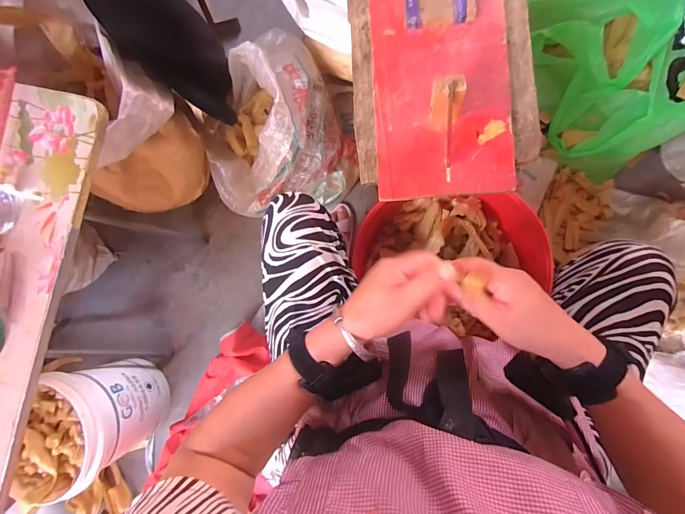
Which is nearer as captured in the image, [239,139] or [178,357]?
[239,139]

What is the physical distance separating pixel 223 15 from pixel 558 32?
86.1cm

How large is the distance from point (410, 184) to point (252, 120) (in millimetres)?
609

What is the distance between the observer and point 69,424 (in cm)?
82.7

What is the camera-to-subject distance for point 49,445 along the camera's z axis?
807mm

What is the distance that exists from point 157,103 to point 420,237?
58.0 centimetres

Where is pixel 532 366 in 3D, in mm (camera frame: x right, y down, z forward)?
(189, 109, 330)

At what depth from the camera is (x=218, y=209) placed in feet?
3.349

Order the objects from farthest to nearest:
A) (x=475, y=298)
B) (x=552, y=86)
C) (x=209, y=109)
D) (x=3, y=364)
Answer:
(x=209, y=109) > (x=552, y=86) > (x=3, y=364) > (x=475, y=298)

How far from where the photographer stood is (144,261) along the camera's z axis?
1.077 m

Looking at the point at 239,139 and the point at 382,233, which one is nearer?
the point at 382,233

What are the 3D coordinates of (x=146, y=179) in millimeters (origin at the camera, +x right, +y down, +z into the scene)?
(-470, -187, 839)

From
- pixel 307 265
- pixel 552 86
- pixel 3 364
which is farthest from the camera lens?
pixel 552 86

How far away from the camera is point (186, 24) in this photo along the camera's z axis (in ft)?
2.107

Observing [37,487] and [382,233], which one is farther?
[37,487]

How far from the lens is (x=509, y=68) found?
1.388ft

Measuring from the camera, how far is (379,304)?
30.0 cm

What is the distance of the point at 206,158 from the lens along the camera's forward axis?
36.03 inches

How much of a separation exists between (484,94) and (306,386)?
0.404m

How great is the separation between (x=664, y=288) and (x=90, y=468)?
1110mm

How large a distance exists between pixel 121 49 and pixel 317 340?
0.668m

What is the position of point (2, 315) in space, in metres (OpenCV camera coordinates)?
(-0.492, 0.085, 0.507)

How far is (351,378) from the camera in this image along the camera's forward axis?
0.354m
